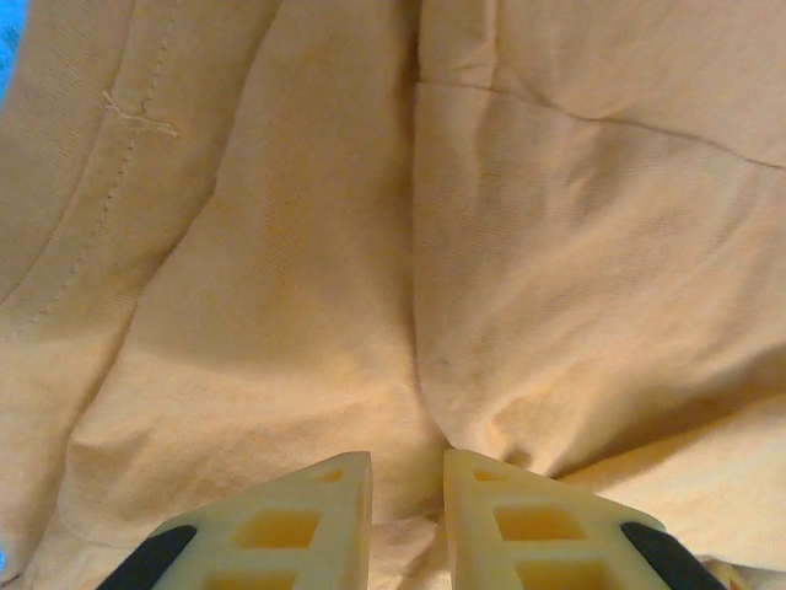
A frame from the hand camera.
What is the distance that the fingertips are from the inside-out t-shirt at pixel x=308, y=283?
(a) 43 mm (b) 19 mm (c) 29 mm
(a) 43 mm
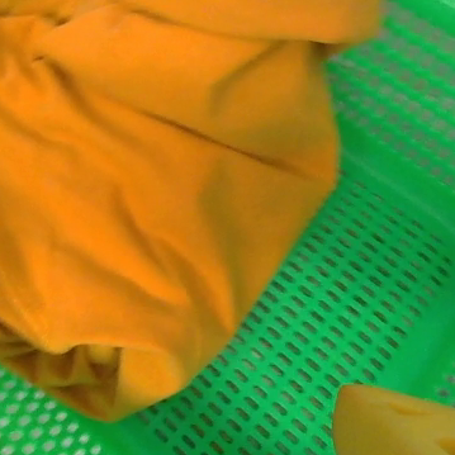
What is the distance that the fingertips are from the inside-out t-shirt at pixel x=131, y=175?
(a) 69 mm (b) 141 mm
(b) 141 mm
